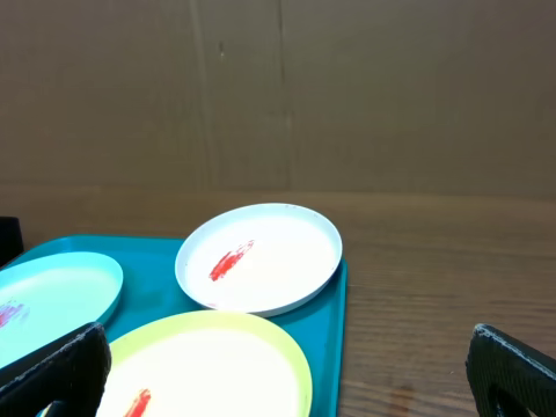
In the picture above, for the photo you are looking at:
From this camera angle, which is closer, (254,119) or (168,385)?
(168,385)

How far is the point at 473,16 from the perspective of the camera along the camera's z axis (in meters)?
0.493

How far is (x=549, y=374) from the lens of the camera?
6.5 cm

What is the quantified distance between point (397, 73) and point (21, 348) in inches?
22.20

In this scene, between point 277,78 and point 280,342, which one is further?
point 277,78

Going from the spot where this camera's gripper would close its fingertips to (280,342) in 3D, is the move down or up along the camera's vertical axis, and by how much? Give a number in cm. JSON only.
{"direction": "down", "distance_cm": 7.4}

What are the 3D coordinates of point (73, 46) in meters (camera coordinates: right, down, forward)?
(-0.360, -0.285, 0.664)

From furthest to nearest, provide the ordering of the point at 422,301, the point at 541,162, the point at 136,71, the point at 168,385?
1. the point at 136,71
2. the point at 541,162
3. the point at 422,301
4. the point at 168,385

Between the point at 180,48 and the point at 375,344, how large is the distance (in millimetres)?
539

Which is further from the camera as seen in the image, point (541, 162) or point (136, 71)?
point (136, 71)

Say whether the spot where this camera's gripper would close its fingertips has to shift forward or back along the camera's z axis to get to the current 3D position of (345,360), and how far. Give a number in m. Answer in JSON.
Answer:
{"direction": "forward", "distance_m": 0.218}

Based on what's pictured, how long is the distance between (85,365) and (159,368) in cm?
24.8

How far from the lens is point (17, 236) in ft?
1.729

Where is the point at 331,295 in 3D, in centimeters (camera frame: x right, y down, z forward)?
(5.5, 8.8, 37.9)

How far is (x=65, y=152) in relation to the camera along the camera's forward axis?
0.766m

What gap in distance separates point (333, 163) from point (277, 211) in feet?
0.601

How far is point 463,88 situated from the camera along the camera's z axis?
531 millimetres

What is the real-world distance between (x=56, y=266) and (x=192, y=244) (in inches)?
6.72

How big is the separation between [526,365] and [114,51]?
2.394 feet

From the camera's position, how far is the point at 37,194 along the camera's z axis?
2.437 feet

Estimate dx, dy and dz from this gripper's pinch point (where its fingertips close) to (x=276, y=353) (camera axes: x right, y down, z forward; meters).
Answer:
(-0.003, 0.082, 0.207)

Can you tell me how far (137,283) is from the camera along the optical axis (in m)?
0.437

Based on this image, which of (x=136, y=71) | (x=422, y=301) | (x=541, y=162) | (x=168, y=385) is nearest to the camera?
(x=168, y=385)

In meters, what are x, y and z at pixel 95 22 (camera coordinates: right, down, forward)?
(-0.308, -0.315, 0.636)

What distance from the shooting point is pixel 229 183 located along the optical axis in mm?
695

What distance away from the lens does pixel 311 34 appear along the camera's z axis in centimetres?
55.6

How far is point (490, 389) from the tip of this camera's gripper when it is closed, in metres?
0.048
